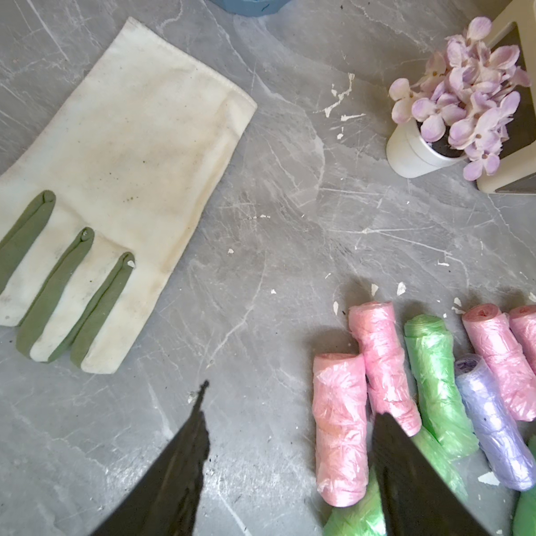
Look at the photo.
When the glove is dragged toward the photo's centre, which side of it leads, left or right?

right

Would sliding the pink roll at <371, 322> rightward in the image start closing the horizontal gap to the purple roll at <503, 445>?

yes

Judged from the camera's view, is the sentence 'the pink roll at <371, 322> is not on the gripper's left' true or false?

true

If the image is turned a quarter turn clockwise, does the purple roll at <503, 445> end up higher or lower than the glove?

lower

